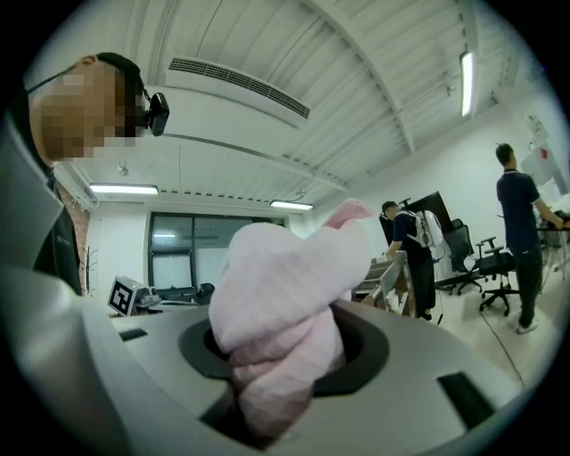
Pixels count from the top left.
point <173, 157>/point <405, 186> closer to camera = Point <173, 157>.
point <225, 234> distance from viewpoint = 11.0ft.
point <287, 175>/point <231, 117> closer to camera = Point <231, 117>.
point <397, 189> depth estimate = 8.0ft.
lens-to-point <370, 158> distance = 8.3ft.
